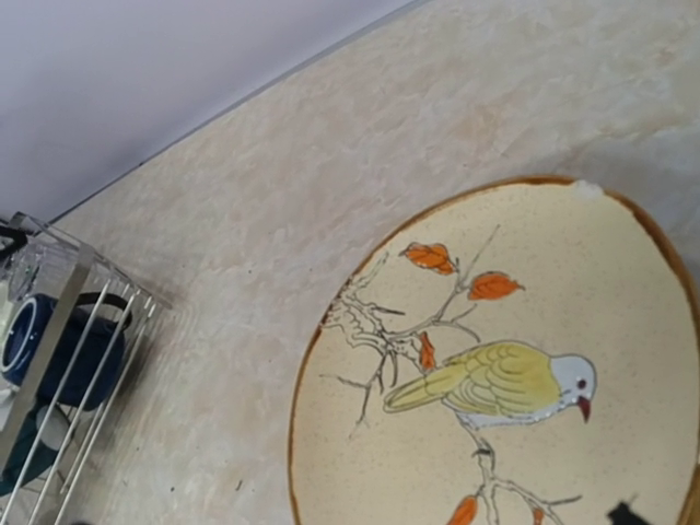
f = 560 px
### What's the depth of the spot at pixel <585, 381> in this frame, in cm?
19.4 cm.

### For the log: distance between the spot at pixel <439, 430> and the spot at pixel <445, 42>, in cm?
32.1 cm.

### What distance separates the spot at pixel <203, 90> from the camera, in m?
0.638 m.

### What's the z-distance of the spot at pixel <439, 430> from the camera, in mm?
232 mm.

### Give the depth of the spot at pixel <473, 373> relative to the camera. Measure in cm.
23.3 cm.

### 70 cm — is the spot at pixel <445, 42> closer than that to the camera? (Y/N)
Y.

